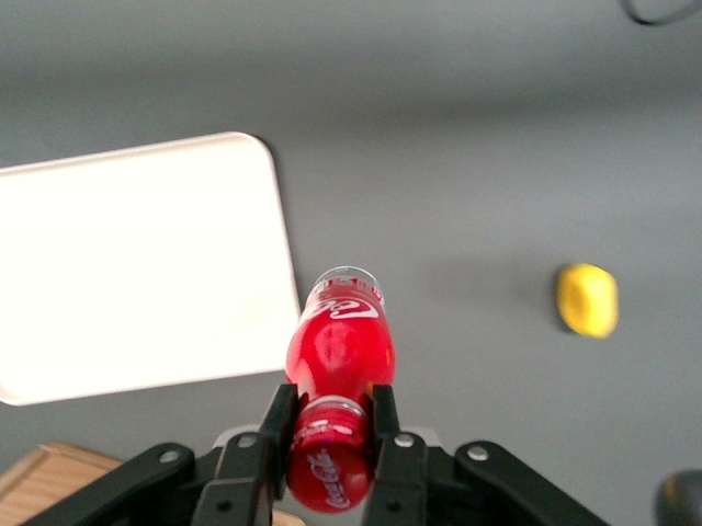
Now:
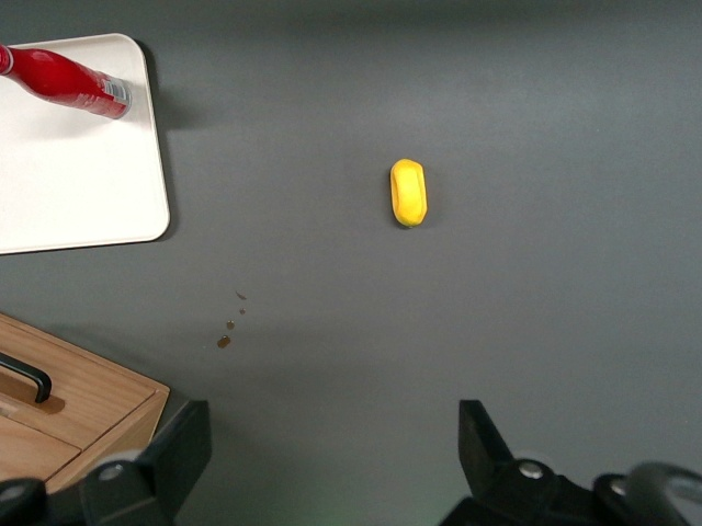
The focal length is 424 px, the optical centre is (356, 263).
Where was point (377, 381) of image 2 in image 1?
hidden
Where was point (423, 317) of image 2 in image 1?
[591, 423]
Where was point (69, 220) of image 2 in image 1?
[180, 350]
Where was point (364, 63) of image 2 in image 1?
[534, 153]
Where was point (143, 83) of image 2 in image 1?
[267, 188]
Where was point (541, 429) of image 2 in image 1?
out of view
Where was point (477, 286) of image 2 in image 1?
[650, 387]
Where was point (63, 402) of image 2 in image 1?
out of view
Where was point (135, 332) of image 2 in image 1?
hidden
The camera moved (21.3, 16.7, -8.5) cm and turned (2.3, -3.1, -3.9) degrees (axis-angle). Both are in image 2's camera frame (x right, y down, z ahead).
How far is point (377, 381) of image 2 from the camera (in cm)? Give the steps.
Same point in image 1: hidden, so can't triangulate
Estimated depth: about 60.0 cm
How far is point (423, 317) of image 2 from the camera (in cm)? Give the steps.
Same point in image 1: (591, 423)
Lens distortion: small
Corrected for the turn = (591, 423) rotated by (-2.3, 3.1, 3.9) degrees = (614, 466)
Shift in x = 614 - 423 = 191 px
Pixels from centre = 614 - 356 = 258 px
Depth = (focal length * move right - pixels from centre * move ahead) / shift = (424 * 21.3 - 258 * (-8.5)) / 191 = (9031.2 - (-2193)) / 191 = 11224.2 / 191 = 58.8 cm
